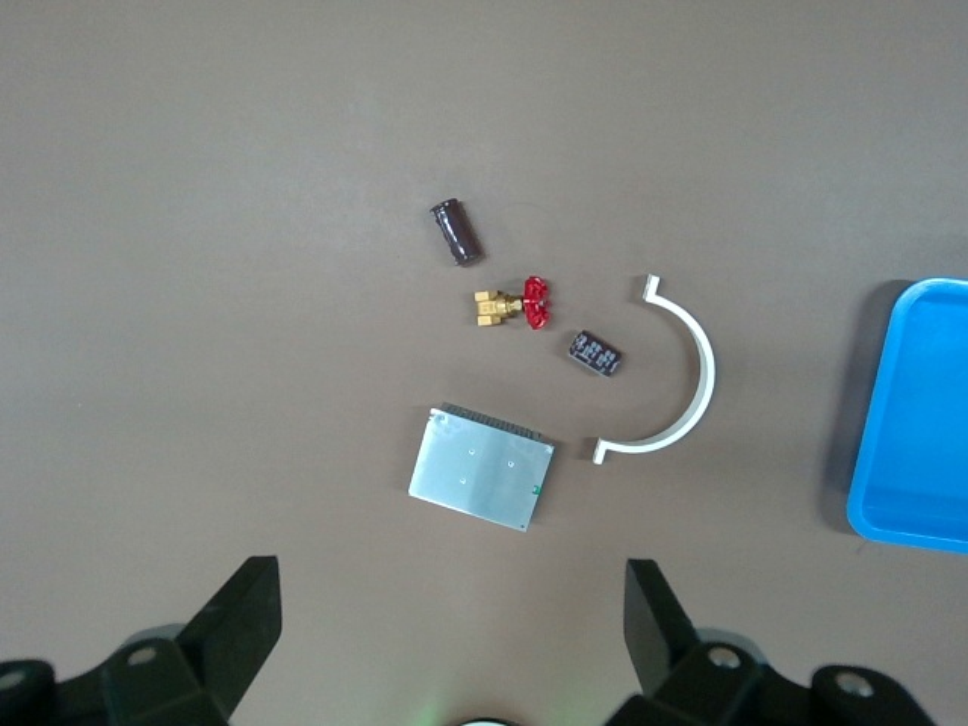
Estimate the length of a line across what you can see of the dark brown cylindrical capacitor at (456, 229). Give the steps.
Actual size ~ 6.6 cm
Edges: (443, 202), (472, 263)
Size in pixels = sqrt((472 - 443)**2 + (263 - 202)**2) = 68 px
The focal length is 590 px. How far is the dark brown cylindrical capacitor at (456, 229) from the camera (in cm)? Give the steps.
Distance from the camera = focal length * actual size / size in pixels = 590 * 6.6 / 68 = 57.3 cm
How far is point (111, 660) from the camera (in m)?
0.10
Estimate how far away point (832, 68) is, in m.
0.54
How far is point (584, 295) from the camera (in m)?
0.60
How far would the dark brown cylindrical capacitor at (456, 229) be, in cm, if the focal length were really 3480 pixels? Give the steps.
Distance from the camera = focal length * actual size / size in pixels = 3480 * 6.6 / 68 = 337.8 cm
